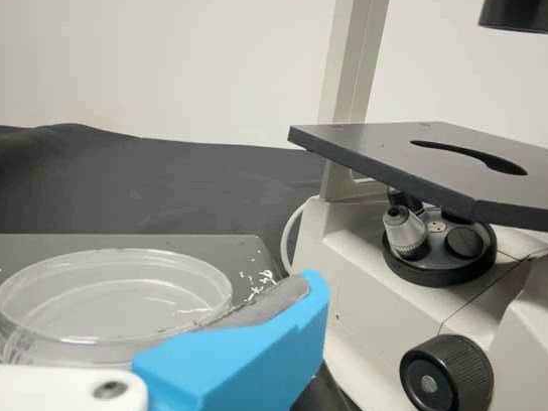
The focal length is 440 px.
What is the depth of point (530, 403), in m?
0.232
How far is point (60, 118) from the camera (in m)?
1.019
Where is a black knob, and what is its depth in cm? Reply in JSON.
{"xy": [446, 371], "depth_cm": 23.9}
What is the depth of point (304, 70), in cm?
98.9
